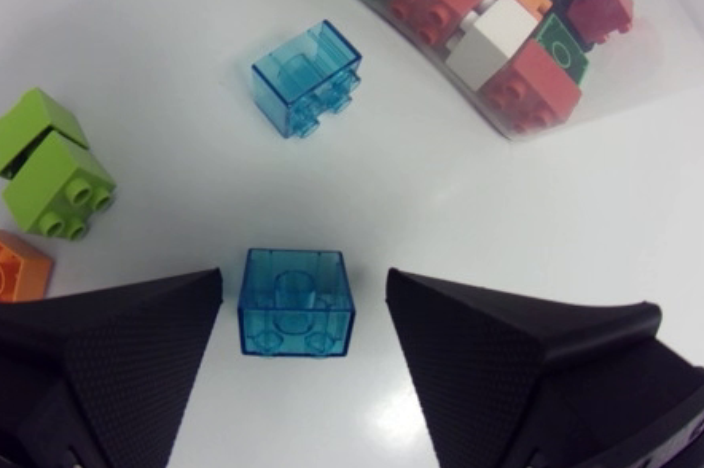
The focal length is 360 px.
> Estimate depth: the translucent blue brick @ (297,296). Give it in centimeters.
10.2 cm
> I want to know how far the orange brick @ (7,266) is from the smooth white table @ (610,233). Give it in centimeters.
27.7 cm
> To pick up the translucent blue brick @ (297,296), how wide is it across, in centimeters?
3.3 cm
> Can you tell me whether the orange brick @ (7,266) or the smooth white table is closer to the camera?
the orange brick
